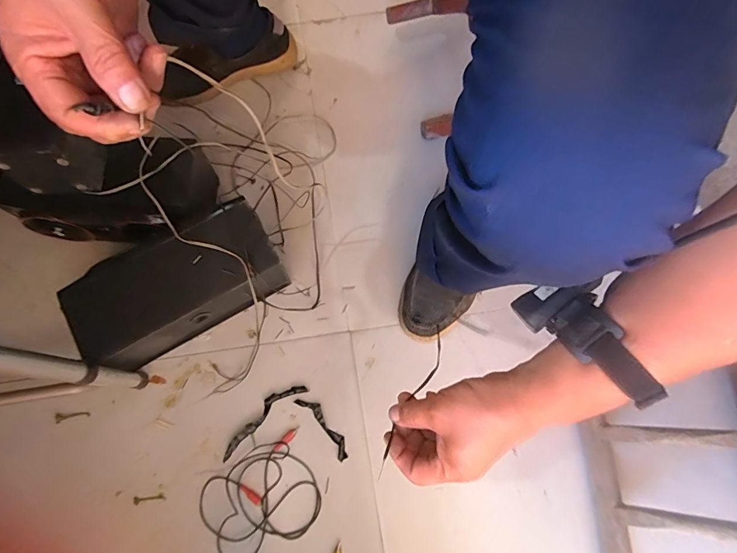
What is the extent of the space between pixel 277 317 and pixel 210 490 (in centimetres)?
26.0

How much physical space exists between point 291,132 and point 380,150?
16.2 cm

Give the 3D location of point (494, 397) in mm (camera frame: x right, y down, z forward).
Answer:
(97, 95, 336)

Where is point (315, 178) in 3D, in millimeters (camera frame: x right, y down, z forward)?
(-94, -169, 706)

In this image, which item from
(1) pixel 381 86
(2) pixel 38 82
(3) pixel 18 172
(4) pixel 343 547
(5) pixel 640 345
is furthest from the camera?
(1) pixel 381 86

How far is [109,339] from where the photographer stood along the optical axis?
50.9 cm

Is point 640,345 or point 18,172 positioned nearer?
point 640,345

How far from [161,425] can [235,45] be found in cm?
59.8

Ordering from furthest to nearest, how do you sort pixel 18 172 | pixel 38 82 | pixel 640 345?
pixel 18 172 → pixel 640 345 → pixel 38 82

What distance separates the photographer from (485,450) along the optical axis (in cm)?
33.8

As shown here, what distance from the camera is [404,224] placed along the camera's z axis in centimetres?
68.5

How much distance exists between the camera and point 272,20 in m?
0.672

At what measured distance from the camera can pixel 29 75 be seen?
211mm

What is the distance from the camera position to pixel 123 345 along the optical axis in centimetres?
50.1

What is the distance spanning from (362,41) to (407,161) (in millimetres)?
263

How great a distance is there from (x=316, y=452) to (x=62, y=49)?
54.0 centimetres

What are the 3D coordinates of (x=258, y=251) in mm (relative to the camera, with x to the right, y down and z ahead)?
(-149, -34, 542)

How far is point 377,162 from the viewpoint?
28.87 inches

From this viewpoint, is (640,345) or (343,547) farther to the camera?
(343,547)

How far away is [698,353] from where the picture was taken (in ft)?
0.906

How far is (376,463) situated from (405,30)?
0.746 m

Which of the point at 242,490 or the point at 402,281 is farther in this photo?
the point at 402,281

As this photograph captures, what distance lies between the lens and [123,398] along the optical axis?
1.921 ft
